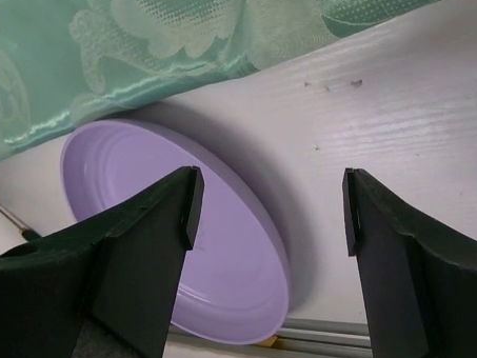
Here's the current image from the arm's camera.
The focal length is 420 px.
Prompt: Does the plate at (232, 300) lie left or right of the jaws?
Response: left

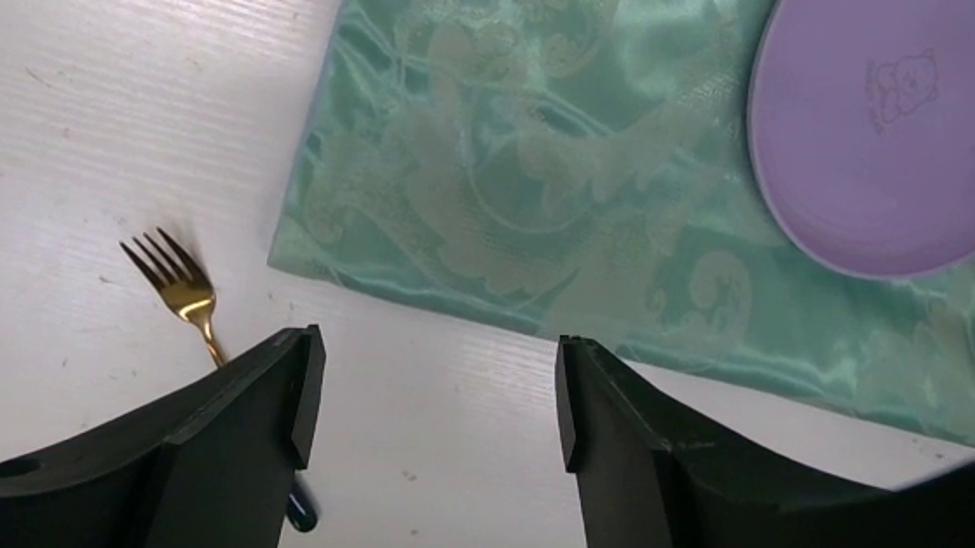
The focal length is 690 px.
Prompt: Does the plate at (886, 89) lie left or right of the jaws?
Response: right

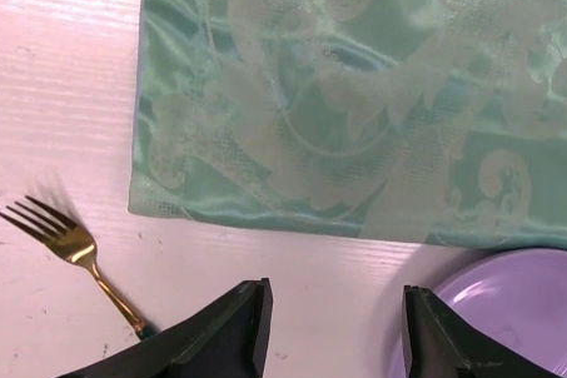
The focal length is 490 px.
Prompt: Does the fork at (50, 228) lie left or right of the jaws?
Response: left

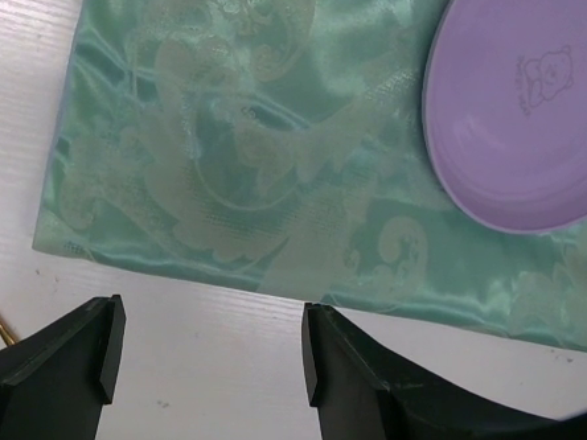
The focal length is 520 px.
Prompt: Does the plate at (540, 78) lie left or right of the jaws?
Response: right

